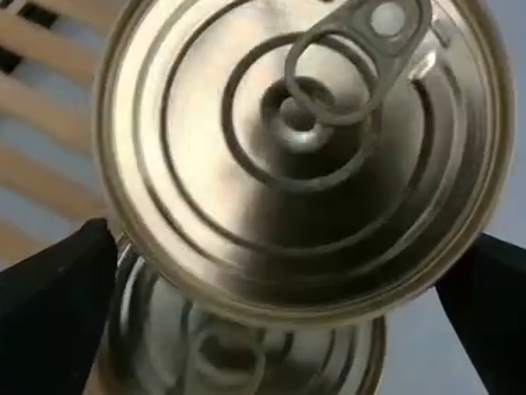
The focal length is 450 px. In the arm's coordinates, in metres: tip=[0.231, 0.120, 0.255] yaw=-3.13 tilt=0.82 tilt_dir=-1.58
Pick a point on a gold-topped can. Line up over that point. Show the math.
Gold-topped can: at (304, 118)
Going straight down, the gripper lands at: (272, 242)
Gap right in the image ≈ 0.005 m
Gap up in the image ≈ 0.020 m
Image right, in the arm's axes = (cos(yaw), sin(yaw)) = (cos(-3.13), sin(-3.13)) = (-1.000, -0.012)
Image up, in the arm's axes = (-sin(yaw), cos(yaw)) = (0.012, -1.000)
Move = gap right × image right + gap up × image up = 0.005 × (-1.000, -0.012) + 0.020 × (0.012, -1.000) = (-0.005, -0.020) m
Target = tip + move = (0.231, 0.120) + (-0.005, -0.020) = (0.226, 0.100) m
Length of the move = √((-0.005)² + (-0.020)²) = 0.021 m
Lined up to begin with (within 0.02 m)? 0.021 ≥ 0.02, so no
